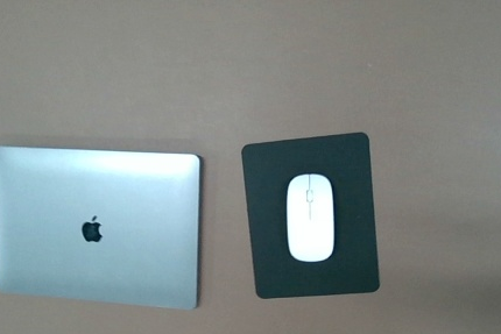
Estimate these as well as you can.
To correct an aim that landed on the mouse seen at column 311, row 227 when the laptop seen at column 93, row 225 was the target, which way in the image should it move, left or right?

Left.

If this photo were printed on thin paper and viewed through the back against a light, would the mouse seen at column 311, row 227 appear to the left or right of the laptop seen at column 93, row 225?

Left.

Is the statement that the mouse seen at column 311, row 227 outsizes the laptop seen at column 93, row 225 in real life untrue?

Yes.

